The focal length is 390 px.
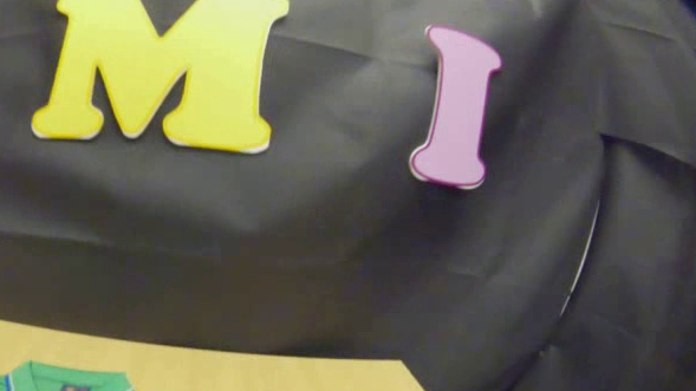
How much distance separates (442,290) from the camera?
674 millimetres

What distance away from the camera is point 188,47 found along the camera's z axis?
506 millimetres

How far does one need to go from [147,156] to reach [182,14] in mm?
272

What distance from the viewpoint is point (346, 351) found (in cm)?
63.9

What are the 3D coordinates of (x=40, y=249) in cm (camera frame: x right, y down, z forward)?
(-45.2, 7.2, 42.4)

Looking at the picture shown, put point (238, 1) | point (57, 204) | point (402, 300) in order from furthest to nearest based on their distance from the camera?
point (402, 300), point (238, 1), point (57, 204)

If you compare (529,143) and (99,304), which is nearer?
(99,304)

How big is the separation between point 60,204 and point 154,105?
0.220 meters

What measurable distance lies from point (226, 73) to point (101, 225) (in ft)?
1.046

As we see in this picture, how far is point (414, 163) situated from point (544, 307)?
482mm

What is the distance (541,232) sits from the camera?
2.367 feet

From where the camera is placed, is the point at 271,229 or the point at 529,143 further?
the point at 529,143

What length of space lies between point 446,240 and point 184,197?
0.443 metres

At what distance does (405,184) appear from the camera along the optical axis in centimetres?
62.0

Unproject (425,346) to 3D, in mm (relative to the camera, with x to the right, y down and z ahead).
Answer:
(170, 318, 685)

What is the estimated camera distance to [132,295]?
19.15 inches

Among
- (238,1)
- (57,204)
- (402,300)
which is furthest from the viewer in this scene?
(402,300)

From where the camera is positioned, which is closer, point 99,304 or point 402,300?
point 99,304

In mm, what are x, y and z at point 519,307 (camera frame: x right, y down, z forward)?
(383, 236, 727)

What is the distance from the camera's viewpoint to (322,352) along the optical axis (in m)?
0.622

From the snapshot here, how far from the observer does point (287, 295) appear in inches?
22.72

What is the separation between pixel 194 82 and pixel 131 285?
1.202ft

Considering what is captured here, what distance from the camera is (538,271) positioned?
28.62 inches
